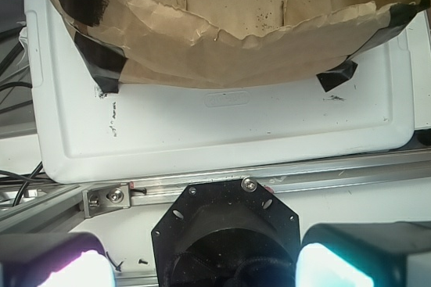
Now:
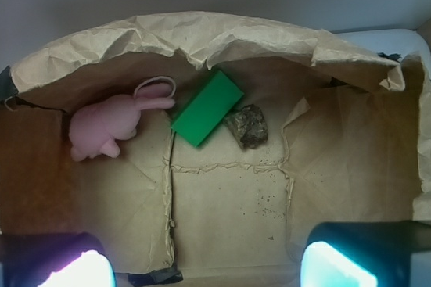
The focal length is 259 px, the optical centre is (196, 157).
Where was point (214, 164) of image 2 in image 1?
out of view
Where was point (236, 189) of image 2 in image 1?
[240, 5]
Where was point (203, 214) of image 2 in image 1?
[213, 25]
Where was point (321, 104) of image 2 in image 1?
out of view
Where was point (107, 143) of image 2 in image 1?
out of view
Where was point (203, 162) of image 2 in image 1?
out of view
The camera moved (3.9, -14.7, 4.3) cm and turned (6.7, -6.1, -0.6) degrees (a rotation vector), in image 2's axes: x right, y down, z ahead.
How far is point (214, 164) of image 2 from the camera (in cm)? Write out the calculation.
Same point in image 1: out of view, so can't triangulate
Depth by eye: about 22.1 cm
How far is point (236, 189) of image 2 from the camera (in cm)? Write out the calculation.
Same point in image 1: (240, 5)
Lens distortion: too large to triangulate
Depth by eye: about 21.7 cm
